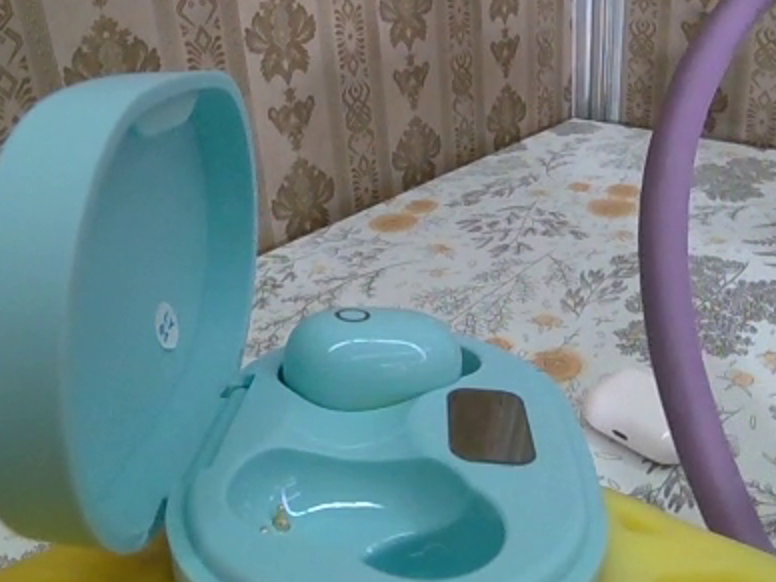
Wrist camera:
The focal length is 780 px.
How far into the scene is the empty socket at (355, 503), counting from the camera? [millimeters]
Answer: approx. 74 millimeters
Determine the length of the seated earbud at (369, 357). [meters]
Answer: approx. 0.020 meters
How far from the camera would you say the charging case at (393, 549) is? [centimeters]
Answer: approx. 7.0 centimeters
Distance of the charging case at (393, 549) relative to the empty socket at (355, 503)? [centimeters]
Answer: approx. 0.6 centimeters
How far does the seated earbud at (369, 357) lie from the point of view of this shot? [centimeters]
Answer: approx. 8.5 centimeters
